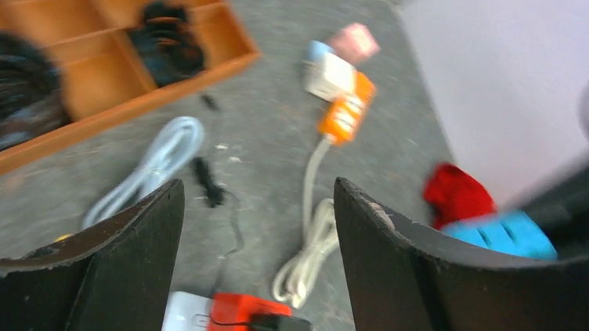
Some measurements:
I need the distance from the fingertips to the blue adapter block at 507,232.
[A] 13 centimeters
[B] 6 centimeters
[A]
